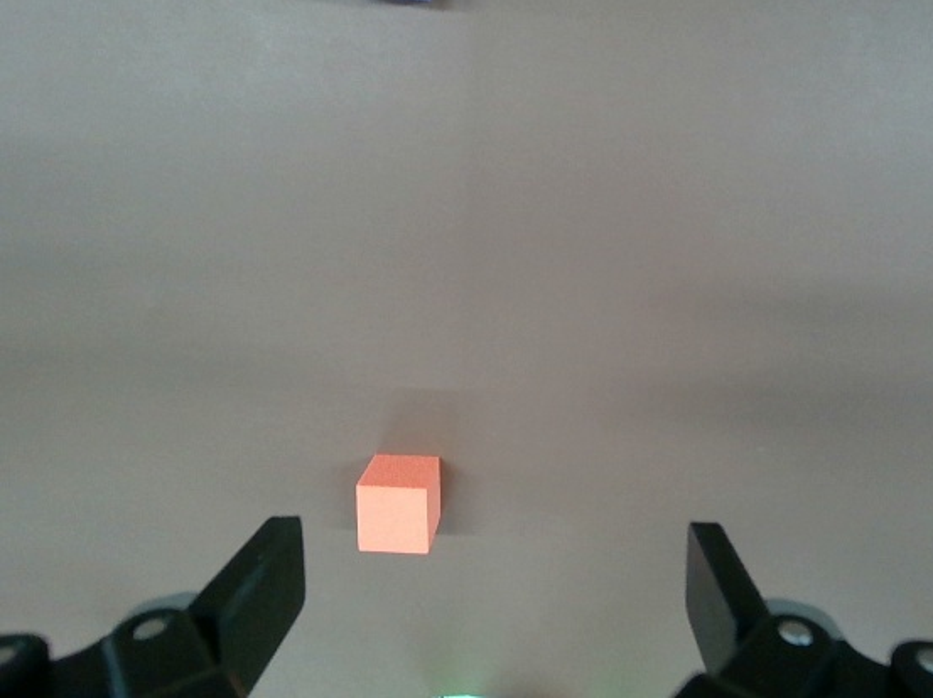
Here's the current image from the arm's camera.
Q: Can the hand, opened 6 inches, get around the orange block at (399, 499)? Write 1 for yes and 0 for no.
A: 1
Q: Distance of the orange block at (399, 499) from the lens? Answer in a sentence.
A: From the look of it, the orange block at (399, 499) is 21.8 inches from the camera.
